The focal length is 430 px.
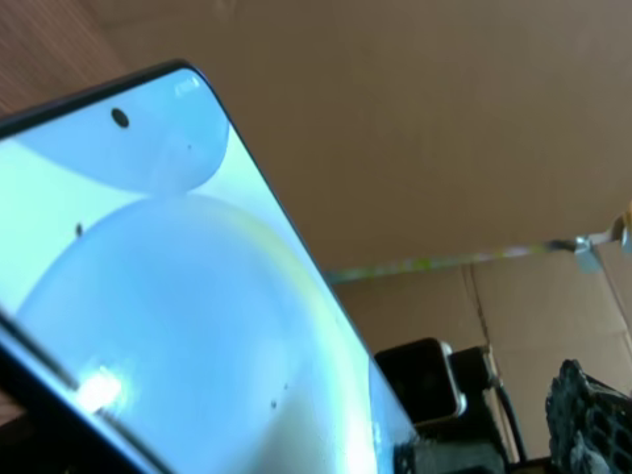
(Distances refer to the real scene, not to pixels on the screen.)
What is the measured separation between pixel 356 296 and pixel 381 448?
911 millimetres

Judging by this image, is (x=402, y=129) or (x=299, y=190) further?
(x=299, y=190)

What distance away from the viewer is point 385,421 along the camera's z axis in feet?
0.429

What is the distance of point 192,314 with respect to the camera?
69 millimetres

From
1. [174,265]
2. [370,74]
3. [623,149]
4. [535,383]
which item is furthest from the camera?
[535,383]

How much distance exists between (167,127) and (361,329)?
94.8cm

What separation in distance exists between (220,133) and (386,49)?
0.428 m

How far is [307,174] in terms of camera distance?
659 mm

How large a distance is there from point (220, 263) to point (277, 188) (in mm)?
615

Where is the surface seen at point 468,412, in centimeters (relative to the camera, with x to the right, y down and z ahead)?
(7.7, 8.9, 21.1)

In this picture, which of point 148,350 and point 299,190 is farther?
point 299,190

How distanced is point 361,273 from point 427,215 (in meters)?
0.280

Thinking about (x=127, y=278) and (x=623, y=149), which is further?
(x=623, y=149)

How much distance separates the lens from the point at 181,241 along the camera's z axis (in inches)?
2.82

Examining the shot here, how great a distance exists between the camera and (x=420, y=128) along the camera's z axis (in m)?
0.587

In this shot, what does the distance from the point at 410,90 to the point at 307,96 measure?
0.128 meters

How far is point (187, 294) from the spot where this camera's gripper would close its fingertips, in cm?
4.5

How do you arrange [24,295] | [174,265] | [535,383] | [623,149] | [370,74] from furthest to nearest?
[535,383]
[623,149]
[370,74]
[174,265]
[24,295]

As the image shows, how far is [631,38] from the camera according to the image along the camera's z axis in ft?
1.562

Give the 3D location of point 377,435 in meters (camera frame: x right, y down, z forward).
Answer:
(0.018, 0.057, 0.121)

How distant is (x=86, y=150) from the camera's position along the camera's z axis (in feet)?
0.195

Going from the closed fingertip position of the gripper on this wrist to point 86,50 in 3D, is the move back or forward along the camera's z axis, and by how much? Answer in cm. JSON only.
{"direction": "forward", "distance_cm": 28.9}

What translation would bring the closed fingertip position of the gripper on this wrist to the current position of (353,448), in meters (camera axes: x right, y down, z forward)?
(0.002, 0.018, 0.010)

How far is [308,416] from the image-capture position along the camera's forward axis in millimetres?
91

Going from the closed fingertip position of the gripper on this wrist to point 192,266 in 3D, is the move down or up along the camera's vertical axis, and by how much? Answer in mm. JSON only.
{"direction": "up", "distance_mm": 29}

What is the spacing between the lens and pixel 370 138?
59.9cm

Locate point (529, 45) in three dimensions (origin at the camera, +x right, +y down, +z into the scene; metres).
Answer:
(0.250, -0.224, 0.477)
